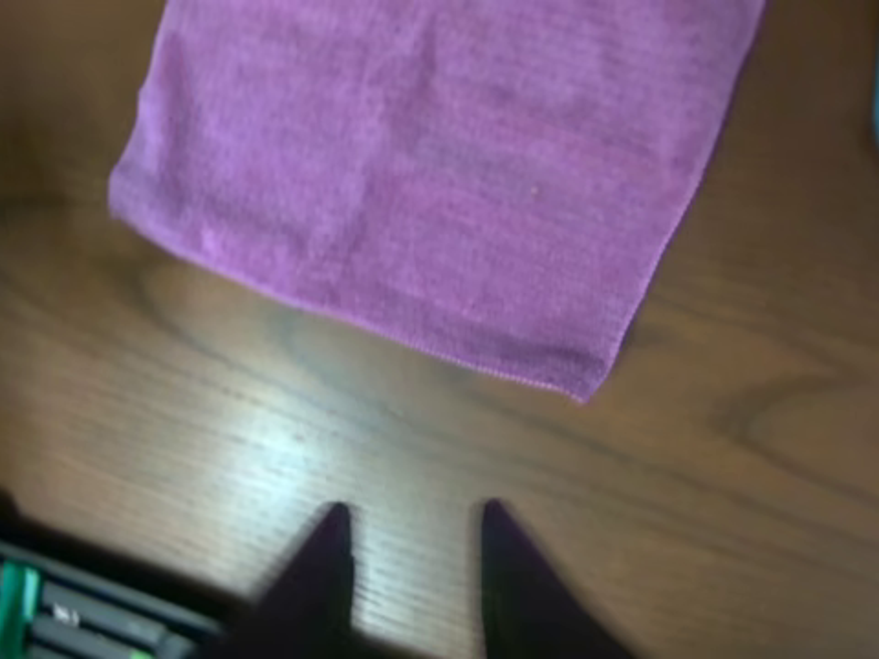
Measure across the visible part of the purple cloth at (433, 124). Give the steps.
Physical span ≈ 29.0 cm
Edge pixels: (160, 35), (685, 206)
Apparent span = √((685 - 160)² + (206 - 35)²) = 552 px
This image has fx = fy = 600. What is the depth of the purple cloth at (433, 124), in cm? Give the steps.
Depth = focal length · physical span / apparent span = 600 · 29.0 / 552 = 31.5 cm
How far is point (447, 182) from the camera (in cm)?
29.7
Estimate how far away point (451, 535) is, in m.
0.313
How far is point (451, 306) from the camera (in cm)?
30.1
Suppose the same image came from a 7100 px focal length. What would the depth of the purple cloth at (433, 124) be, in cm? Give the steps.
Depth = focal length · physical span / apparent span = 7100 · 29.0 / 552 = 373.0 cm
